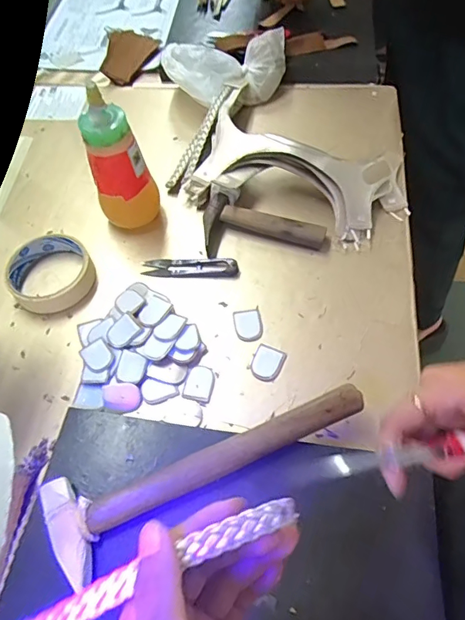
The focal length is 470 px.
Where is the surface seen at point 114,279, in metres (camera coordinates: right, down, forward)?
(-0.126, -0.032, 0.500)

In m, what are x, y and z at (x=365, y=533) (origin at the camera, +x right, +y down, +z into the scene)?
(0.096, 0.162, 0.341)

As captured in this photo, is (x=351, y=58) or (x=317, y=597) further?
(x=351, y=58)

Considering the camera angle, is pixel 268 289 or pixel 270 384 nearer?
pixel 270 384

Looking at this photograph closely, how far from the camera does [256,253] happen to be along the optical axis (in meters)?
0.506

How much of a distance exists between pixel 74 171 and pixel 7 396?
0.937 ft

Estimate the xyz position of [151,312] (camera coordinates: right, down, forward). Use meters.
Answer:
(-0.078, 0.003, 0.456)

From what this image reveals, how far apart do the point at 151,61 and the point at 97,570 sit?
0.654m

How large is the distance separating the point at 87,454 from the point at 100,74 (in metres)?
0.548

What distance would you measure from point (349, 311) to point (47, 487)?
303mm

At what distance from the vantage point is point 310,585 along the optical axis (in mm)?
326

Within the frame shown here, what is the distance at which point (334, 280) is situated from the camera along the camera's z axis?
1.566 ft

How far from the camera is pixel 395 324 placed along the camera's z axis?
448 millimetres

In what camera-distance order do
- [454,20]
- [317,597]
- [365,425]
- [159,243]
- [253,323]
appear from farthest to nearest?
1. [454,20]
2. [159,243]
3. [253,323]
4. [365,425]
5. [317,597]

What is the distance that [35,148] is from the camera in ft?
2.011

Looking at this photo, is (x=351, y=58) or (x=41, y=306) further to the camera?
(x=351, y=58)

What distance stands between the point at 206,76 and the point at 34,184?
0.254 m

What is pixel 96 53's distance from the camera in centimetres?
72.3

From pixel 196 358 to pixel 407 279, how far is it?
0.735 feet

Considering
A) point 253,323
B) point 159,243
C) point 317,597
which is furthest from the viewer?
point 159,243

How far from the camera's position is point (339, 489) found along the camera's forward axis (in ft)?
1.173

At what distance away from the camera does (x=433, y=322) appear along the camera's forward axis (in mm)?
1161

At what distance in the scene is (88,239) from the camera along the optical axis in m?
0.529
